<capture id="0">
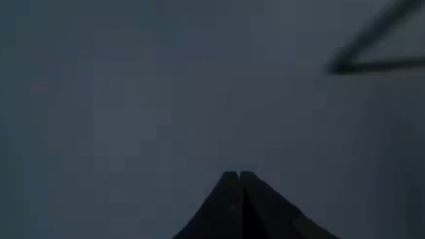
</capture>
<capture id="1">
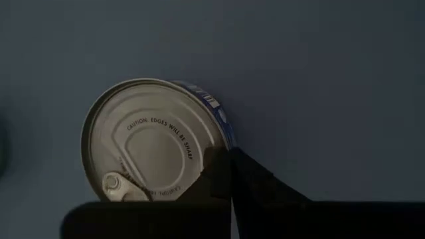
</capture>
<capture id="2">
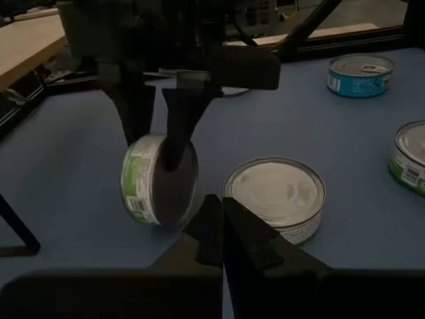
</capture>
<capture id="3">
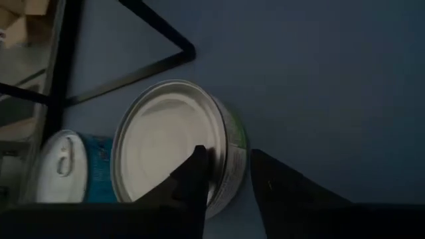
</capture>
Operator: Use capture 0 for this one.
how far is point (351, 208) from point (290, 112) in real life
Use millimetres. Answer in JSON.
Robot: {"result_mm": 110}
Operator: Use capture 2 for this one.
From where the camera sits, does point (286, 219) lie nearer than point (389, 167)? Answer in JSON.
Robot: {"result": true}
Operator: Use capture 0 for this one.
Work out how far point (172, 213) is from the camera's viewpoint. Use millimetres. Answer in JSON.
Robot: {"result_mm": 282}
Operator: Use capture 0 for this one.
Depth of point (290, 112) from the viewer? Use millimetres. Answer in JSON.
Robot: {"result_mm": 328}
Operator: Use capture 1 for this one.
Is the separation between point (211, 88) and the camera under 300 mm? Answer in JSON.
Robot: {"result": true}
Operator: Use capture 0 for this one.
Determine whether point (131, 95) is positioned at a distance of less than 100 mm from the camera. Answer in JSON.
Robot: {"result": false}
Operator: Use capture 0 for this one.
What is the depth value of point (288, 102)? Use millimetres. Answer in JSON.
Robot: {"result_mm": 331}
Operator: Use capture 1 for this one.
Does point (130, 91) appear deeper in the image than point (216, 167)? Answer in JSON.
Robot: {"result": true}
